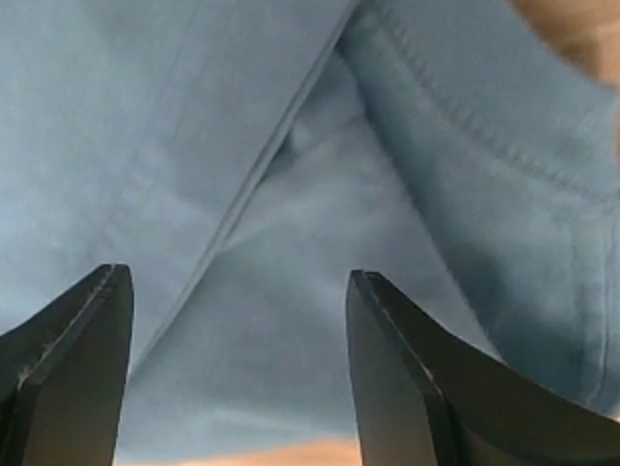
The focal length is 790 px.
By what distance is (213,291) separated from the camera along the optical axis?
18.6cm

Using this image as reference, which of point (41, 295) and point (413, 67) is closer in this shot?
point (413, 67)

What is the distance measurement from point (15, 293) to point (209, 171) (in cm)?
7.1

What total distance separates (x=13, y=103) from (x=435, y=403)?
12.5 centimetres

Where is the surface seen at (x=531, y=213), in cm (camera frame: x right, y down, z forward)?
(4.3, -0.4, 15.7)

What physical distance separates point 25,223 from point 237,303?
57mm

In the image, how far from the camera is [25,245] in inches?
7.60

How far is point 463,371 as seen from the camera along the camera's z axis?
9.6 cm

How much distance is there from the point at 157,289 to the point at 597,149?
0.339ft

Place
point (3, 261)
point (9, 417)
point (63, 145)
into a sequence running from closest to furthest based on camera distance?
1. point (9, 417)
2. point (63, 145)
3. point (3, 261)

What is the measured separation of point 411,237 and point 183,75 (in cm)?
5.6

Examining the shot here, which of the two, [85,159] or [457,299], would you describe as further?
[85,159]

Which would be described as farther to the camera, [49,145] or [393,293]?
[49,145]

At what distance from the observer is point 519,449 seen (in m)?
0.07

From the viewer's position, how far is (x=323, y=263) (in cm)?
17.2

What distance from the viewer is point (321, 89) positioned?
0.15 meters

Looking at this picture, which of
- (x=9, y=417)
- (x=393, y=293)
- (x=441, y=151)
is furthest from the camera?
(x=441, y=151)

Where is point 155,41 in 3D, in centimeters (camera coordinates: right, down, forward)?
(-3.1, -3.9, 15.4)

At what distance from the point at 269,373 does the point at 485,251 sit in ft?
0.18

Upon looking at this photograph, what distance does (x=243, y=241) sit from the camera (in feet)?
0.59

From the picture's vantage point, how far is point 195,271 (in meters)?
0.18

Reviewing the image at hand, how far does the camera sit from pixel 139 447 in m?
0.20

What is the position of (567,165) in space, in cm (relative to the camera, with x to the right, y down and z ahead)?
(4.6, -1.2, 14.5)
